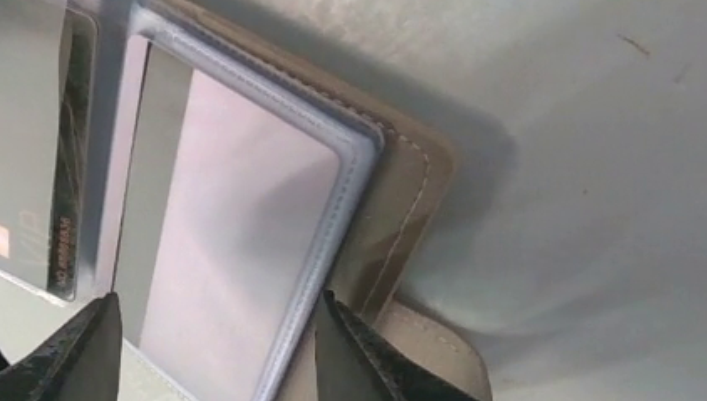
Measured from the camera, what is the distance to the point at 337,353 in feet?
0.402

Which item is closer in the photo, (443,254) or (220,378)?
(443,254)

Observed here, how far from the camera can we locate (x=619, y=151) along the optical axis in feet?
0.418

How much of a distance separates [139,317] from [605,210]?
112 millimetres

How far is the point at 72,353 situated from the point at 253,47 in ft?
0.236

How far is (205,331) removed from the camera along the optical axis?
0.170 m

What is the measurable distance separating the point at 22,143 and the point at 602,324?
13.3 centimetres

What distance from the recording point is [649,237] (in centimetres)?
13.1

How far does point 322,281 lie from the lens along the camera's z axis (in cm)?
14.8

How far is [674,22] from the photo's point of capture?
0.382ft

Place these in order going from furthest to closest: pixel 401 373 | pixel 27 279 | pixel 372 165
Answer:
pixel 27 279 > pixel 372 165 > pixel 401 373

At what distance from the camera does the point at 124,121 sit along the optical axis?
155 mm

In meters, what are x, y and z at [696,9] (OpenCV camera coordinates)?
(0.048, -0.027, 0.115)

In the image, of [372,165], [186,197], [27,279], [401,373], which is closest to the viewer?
[401,373]

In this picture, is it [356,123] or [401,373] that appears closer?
[401,373]

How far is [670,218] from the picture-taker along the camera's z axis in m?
0.128

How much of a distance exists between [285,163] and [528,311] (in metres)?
0.055

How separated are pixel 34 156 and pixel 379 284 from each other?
9.0cm

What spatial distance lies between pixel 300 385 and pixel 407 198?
59mm

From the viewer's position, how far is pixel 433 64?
0.134 m

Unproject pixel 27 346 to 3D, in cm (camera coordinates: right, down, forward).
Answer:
(-11.5, 5.2, 23.8)

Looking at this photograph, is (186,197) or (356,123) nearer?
(356,123)

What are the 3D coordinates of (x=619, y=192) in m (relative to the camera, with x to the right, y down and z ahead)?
(0.043, -0.001, 0.130)
